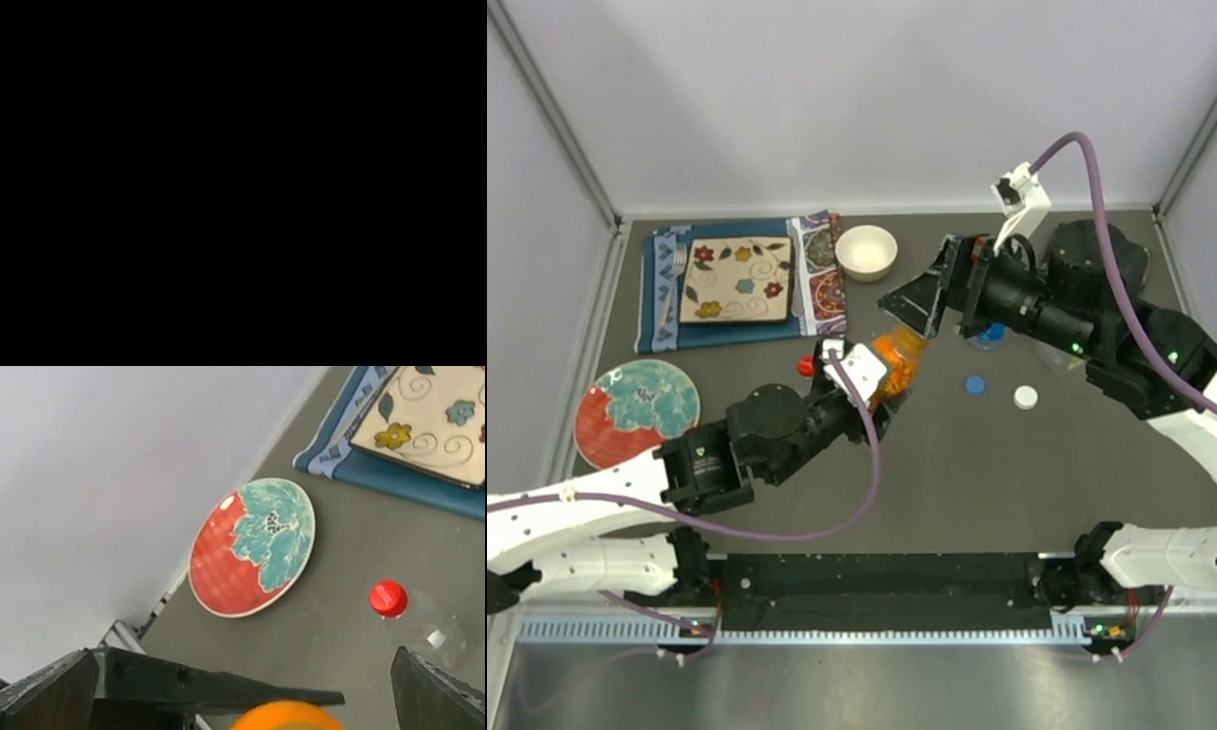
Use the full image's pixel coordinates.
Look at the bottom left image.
the spot at (4, 484) or the spot at (166, 548) nearer to camera
A. the spot at (4, 484)
B. the spot at (166, 548)
A
Distance, the spot at (166, 548) to the spot at (360, 691)?
A. 35.4 inches
B. 8.2 inches
C. 17.1 inches
D. 73.4 inches
C
How far back from the lens is the spot at (51, 682)?
A. 2.6 inches
B. 1.5 inches
C. 4.5 inches
C
Measured from the camera, is the spot at (186, 468) farther than the spot at (364, 660)?
A. Yes
B. No
A
